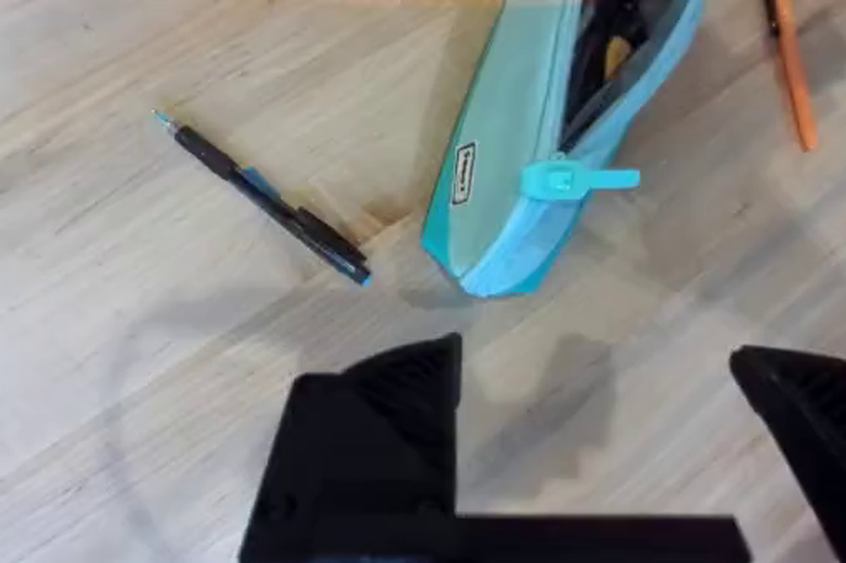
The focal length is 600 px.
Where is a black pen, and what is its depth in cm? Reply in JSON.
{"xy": [298, 221], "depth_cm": 33.7}
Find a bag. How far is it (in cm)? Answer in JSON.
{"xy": [557, 97], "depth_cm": 28.5}
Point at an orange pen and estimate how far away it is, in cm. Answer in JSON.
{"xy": [778, 27], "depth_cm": 42.4}
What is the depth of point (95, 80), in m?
0.327
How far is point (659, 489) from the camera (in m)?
0.384
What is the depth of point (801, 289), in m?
0.420
